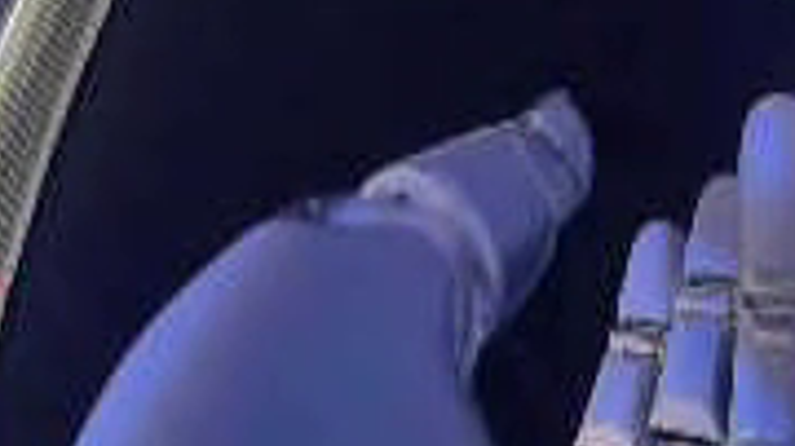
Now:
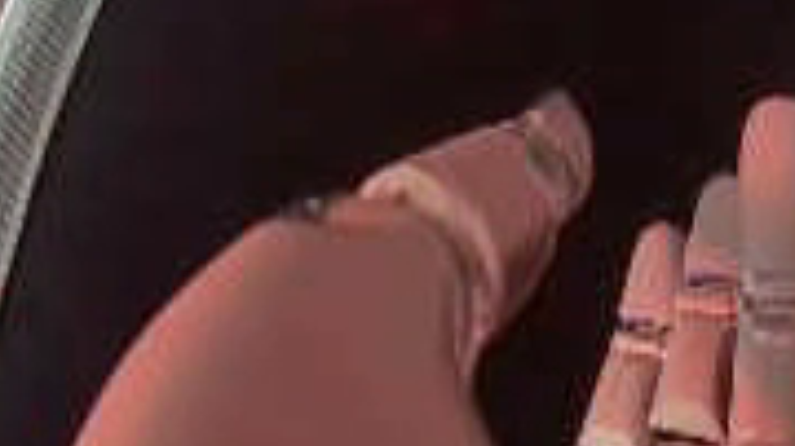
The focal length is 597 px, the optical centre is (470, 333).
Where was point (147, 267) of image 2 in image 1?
[155, 267]
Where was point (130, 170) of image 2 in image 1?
[138, 170]
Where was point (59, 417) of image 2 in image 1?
[65, 414]
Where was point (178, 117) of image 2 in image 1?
[187, 118]
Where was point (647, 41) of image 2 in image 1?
[652, 58]
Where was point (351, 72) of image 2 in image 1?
[359, 80]
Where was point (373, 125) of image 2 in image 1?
[374, 128]
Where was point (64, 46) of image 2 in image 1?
[72, 43]
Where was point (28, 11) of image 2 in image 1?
[37, 8]
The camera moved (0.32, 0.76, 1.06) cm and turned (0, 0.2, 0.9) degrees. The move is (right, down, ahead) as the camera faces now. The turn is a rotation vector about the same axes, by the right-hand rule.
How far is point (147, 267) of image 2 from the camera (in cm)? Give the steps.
Same point in image 1: (155, 267)
Lens distortion: too large to triangulate
Depth ≈ 83.7 cm
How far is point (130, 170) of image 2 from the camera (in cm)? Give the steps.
Same point in image 1: (138, 170)
Lens distortion: too large to triangulate
Depth ≈ 92.7 cm
